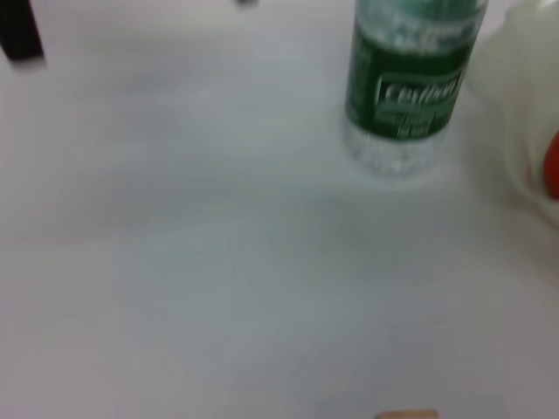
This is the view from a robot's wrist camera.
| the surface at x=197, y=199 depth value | 297mm. |
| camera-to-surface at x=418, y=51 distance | 242mm. |
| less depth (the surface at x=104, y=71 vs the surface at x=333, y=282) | The surface at x=333, y=282. |
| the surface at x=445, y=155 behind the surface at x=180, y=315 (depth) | 65mm. |
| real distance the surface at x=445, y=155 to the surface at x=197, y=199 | 149mm. |
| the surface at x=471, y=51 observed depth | 260mm. |
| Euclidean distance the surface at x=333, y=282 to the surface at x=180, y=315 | 76mm. |
